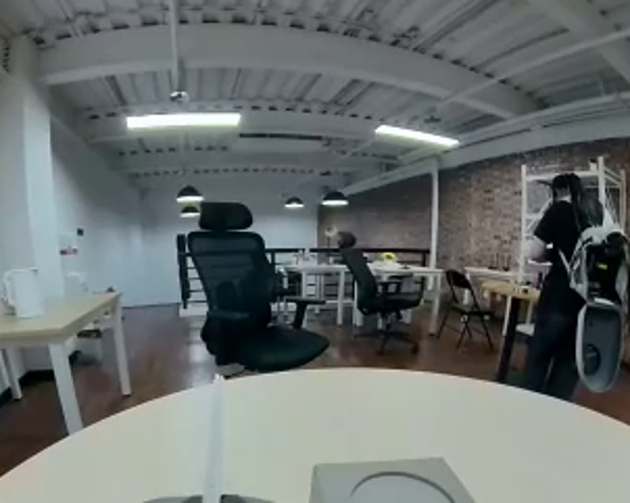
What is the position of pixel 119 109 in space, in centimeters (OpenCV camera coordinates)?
(-236.9, -202.0, 367.0)

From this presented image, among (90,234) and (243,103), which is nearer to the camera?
(90,234)

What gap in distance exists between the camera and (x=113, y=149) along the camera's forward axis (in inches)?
190.08

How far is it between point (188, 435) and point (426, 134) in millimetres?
4378

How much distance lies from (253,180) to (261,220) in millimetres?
735

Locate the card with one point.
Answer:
(213,462)

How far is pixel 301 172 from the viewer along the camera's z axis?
6.169 meters

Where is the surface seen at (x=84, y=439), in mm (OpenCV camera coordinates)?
(-293, 235, 286)

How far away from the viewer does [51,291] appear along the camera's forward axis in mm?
1970

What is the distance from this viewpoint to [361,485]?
0.206 meters

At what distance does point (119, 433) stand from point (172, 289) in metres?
5.586

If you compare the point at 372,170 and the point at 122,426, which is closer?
the point at 122,426

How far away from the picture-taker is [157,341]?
3020 mm

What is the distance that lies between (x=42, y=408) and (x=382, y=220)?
259.61 inches

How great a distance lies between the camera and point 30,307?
39.69 inches

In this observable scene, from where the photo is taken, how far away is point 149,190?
529.4 cm

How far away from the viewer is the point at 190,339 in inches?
125.06

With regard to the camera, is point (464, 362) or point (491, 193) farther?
point (491, 193)
